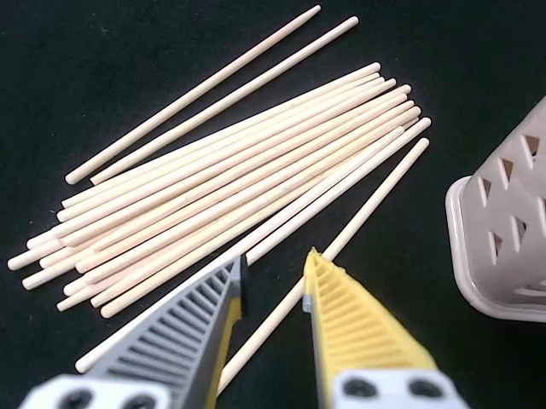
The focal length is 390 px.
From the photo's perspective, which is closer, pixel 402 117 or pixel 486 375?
pixel 486 375

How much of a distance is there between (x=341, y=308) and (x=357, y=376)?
0.101 feet

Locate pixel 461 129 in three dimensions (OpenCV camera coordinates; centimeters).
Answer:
(11.2, -4.0, 22.0)

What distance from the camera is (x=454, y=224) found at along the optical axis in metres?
0.19

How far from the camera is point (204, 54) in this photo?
0.24 meters

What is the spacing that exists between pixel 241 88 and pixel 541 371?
0.660 ft

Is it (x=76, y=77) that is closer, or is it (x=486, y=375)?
(x=486, y=375)

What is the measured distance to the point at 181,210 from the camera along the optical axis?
188 millimetres

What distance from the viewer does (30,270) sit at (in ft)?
0.59

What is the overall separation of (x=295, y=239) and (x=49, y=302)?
0.12 m

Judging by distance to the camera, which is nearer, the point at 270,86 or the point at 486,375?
the point at 486,375

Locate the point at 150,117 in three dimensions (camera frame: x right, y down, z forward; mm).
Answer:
(-63, -46, 218)

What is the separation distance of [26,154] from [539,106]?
234 millimetres

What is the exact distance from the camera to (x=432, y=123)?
0.22 metres

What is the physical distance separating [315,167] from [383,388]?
135 mm

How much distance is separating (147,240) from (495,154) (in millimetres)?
160

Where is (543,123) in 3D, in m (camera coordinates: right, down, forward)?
(0.096, -0.026, 0.134)

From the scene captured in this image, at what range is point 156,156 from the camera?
20.7cm

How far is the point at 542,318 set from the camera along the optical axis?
0.548ft

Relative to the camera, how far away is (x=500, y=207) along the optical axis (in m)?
0.16

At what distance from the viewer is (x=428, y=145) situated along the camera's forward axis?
0.703 feet
